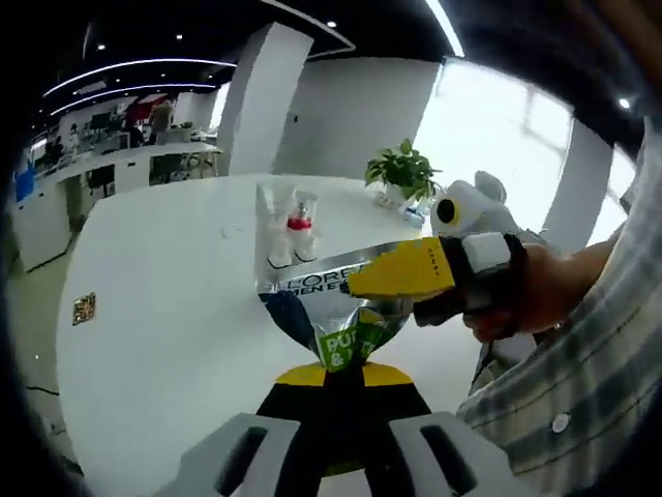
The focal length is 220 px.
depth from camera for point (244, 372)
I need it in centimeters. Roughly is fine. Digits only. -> 22
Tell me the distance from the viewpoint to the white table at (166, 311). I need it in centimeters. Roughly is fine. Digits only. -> 24
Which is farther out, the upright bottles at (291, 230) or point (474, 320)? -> upright bottles at (291, 230)
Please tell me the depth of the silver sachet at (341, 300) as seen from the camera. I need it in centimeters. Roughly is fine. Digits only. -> 11
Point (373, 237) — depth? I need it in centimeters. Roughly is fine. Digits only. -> 68
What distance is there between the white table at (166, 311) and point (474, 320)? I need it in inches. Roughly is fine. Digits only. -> 15
